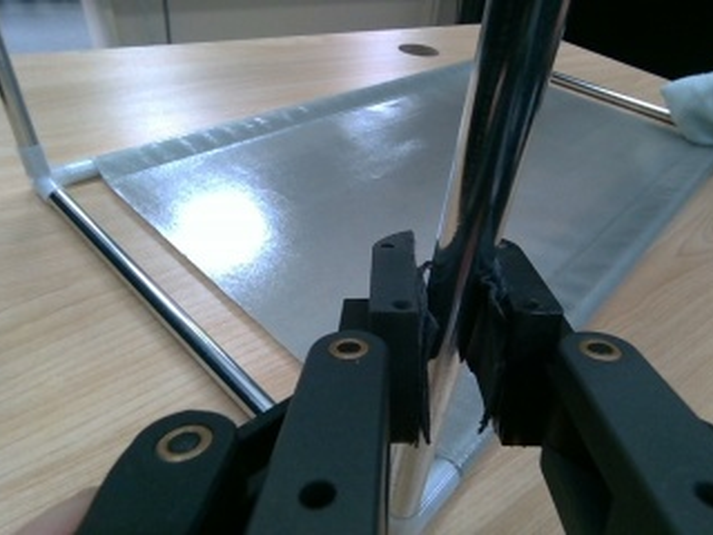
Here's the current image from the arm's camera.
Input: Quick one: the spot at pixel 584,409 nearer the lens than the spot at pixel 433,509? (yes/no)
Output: yes
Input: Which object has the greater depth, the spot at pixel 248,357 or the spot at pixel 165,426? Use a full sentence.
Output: Of the spot at pixel 248,357 and the spot at pixel 165,426, the one sitting further away is the spot at pixel 248,357.
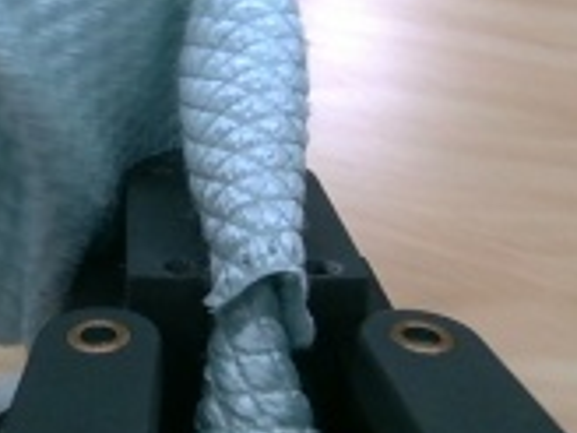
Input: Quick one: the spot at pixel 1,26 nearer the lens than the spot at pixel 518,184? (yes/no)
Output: yes
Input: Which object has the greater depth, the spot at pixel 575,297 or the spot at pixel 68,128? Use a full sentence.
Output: Of the spot at pixel 575,297 and the spot at pixel 68,128, the one sitting further away is the spot at pixel 575,297.
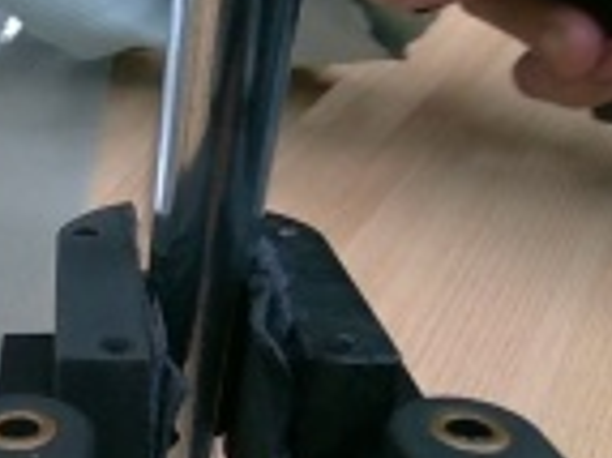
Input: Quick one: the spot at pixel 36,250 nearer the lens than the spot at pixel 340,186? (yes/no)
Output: yes
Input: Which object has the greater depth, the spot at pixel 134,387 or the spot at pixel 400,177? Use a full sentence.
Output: Of the spot at pixel 134,387 and the spot at pixel 400,177, the one sitting further away is the spot at pixel 400,177.
